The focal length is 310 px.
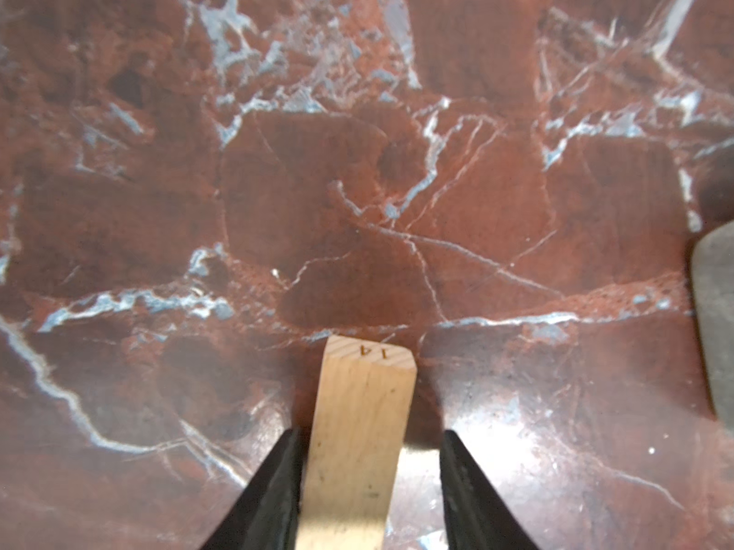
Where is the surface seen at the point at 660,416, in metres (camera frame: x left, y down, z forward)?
(-0.097, 0.044, 0.099)

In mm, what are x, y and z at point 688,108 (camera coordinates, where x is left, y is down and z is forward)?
(-90, -44, 84)

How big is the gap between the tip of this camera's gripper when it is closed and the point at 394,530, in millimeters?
33

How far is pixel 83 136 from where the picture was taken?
84 millimetres

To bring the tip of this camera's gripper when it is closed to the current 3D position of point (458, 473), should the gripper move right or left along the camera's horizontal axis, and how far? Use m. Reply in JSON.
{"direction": "right", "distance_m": 0.021}

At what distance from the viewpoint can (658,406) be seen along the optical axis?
0.10 metres

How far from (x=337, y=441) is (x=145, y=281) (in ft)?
0.23

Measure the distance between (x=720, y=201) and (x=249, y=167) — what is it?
13.7 centimetres

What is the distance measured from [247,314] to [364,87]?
6.8cm

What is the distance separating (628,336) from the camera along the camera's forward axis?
0.09 metres

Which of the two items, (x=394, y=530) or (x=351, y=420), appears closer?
(x=351, y=420)

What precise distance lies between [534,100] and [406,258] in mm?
54

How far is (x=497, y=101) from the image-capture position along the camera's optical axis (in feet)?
0.27

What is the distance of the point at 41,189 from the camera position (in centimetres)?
8.6

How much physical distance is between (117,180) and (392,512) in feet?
0.41

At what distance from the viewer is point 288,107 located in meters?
0.08

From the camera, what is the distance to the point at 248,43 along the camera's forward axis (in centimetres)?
8.1

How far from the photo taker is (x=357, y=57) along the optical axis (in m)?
0.08

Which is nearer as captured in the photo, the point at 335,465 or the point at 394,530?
the point at 335,465

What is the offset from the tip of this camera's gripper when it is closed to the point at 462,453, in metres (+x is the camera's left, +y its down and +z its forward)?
(-0.023, -0.007, -0.014)

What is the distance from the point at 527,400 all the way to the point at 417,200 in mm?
69

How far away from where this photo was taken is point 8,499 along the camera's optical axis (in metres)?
0.10

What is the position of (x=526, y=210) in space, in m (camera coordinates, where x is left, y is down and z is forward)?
(-0.046, -0.018, 0.088)

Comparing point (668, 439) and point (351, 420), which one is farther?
point (668, 439)

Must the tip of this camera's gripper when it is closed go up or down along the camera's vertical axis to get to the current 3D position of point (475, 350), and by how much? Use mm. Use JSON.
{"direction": "up", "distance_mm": 29}
